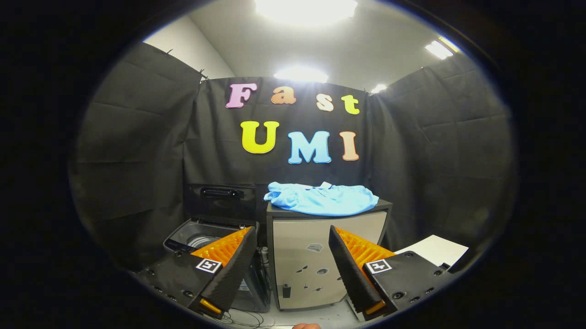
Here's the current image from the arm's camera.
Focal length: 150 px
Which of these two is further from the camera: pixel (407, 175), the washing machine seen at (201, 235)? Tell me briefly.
It would be pixel (407, 175).
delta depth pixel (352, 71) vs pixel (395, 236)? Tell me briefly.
Just about 1.174 m.
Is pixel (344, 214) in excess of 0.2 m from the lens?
yes
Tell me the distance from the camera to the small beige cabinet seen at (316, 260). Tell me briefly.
0.377 m, roughly.
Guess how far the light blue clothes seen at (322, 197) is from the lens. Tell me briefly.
Roughly 0.455 m from the viewpoint.
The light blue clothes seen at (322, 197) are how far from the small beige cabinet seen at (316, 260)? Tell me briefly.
About 0.234 m, straight-line.
